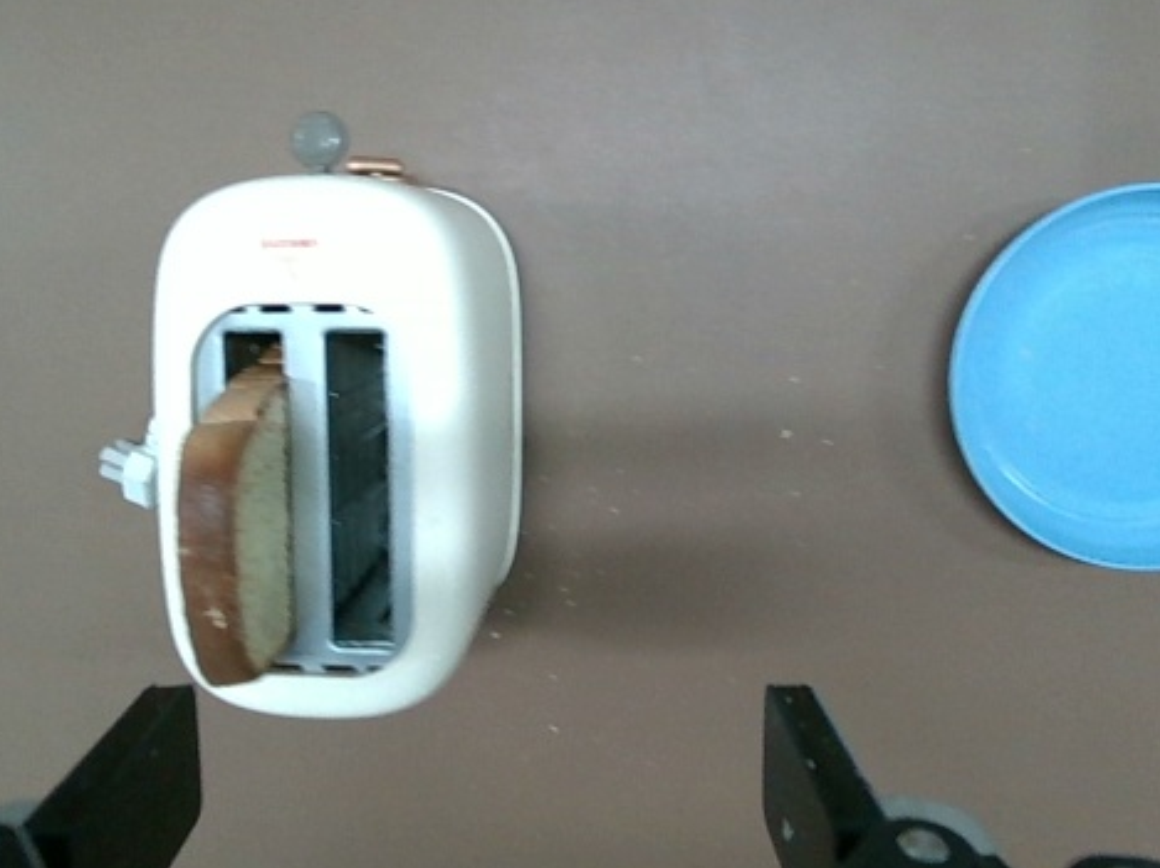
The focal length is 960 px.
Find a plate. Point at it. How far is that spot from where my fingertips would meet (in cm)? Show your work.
Where the fingertips would meet: at (484, 704), depth ≈ 16.4 cm
Plate: at (1138, 367), depth ≈ 49.9 cm
Ahead = object depth - fingertip depth = 49.9 - 16.4 = 33.5 cm
Right of the fingertips ≈ 32.2 cm
Down from the fingertips ≈ -4.9 cm
Total distance = sqrt(ahead^2 + right^2 + down^2) = sqrt(33.5^2 + 32.2^2 + (-4.9)^2) = 46.7 cm
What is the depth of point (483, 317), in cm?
40.8
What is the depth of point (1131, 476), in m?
0.50
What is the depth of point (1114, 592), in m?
0.52
